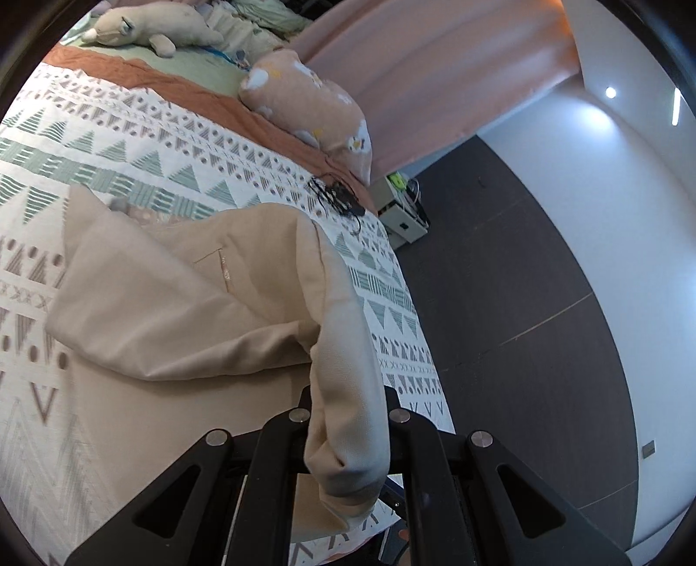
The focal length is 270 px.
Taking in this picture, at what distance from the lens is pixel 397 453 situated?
0.233 ft

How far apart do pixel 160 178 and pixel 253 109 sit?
50.4cm

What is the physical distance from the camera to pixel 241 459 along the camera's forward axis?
0.210 ft

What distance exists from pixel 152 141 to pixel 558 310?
1.651m

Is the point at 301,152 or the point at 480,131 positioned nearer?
the point at 301,152

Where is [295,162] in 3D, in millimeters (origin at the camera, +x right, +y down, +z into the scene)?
(-142, -375, 685)

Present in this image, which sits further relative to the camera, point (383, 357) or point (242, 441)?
point (383, 357)

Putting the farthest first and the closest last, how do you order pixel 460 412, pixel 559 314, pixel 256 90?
pixel 460 412, pixel 559 314, pixel 256 90

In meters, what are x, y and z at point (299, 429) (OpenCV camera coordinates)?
(-0.014, 0.042, 0.076)

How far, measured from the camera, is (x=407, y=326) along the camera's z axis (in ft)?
2.329

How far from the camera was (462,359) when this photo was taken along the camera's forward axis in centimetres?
135.9

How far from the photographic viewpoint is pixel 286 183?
1.979 ft

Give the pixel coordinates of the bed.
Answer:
(130,144)

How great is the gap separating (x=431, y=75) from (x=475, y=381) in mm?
1703

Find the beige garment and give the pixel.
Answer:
(183, 314)

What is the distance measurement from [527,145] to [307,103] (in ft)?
5.016

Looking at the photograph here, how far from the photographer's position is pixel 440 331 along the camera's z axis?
1.491m

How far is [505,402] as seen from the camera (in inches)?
44.55

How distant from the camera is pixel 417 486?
50 millimetres
